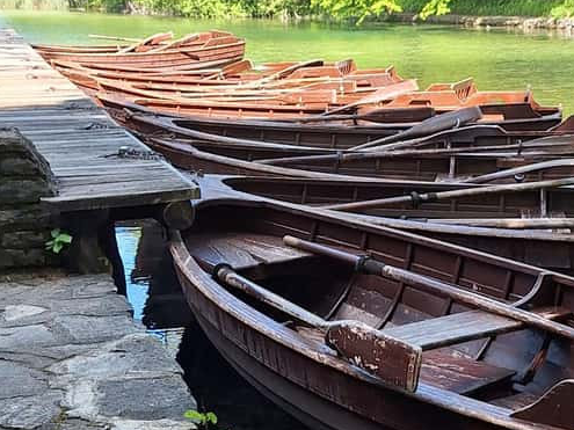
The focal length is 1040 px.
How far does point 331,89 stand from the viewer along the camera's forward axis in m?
14.2

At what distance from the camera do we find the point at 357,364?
4.25m

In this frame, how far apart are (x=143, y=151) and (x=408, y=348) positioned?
10.1ft

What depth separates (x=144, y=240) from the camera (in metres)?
10.3

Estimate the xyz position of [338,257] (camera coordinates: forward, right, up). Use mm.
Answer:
(5758, 283, -236)

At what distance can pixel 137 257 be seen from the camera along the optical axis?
9.78m

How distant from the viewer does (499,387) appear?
15.2 feet

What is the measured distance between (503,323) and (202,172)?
13.6ft

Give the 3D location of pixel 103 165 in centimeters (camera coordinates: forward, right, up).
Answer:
(607, -104, 29)

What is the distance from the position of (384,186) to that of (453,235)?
1410 millimetres

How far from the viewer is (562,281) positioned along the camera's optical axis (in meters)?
4.91

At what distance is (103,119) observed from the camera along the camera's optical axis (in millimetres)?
8055

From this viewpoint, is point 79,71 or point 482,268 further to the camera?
point 79,71

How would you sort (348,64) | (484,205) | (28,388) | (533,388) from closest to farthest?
(28,388)
(533,388)
(484,205)
(348,64)

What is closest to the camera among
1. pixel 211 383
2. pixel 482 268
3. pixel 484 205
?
pixel 482 268

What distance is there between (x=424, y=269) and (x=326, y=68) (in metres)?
10.6

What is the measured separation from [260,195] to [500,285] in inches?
111

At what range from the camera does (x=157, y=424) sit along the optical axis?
3.24 metres

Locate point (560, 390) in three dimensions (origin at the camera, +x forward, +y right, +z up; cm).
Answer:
(363, 96, -62)

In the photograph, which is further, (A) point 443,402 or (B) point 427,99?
(B) point 427,99

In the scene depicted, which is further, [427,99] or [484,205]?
[427,99]

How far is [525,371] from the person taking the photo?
15.3 feet

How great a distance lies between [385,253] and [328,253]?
0.42m
